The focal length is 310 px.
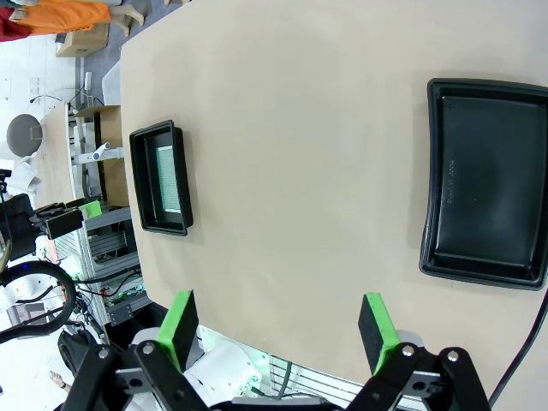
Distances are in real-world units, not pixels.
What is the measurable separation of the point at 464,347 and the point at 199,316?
468 mm

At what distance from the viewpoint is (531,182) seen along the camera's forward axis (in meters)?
0.222

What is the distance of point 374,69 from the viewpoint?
291mm

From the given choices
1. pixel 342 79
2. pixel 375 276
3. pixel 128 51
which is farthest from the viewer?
pixel 128 51

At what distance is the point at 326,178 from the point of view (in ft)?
1.164

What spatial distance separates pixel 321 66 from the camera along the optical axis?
0.325 metres

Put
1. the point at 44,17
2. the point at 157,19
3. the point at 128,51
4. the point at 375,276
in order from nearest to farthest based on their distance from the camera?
the point at 375,276
the point at 128,51
the point at 44,17
the point at 157,19

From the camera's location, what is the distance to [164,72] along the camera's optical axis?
478mm

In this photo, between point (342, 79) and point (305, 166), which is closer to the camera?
point (342, 79)

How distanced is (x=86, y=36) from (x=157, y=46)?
233.2cm

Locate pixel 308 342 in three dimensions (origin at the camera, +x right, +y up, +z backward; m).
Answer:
(0.052, -0.191, -0.426)

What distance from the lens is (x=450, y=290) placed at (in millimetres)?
294

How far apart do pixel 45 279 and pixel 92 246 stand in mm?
703

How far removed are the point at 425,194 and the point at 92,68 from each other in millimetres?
3161

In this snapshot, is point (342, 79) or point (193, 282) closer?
point (342, 79)

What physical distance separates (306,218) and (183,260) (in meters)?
0.286

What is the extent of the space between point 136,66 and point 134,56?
0.024m

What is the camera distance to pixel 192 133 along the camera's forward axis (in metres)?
0.467

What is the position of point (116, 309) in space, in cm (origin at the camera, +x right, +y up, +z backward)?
(-89.2, -54.5, -152.3)

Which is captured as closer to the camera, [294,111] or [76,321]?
[294,111]

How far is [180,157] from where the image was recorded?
0.471m

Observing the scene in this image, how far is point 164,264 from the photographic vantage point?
0.599m

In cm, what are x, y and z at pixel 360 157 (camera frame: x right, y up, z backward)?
(9.5, 6.2, -32.6)
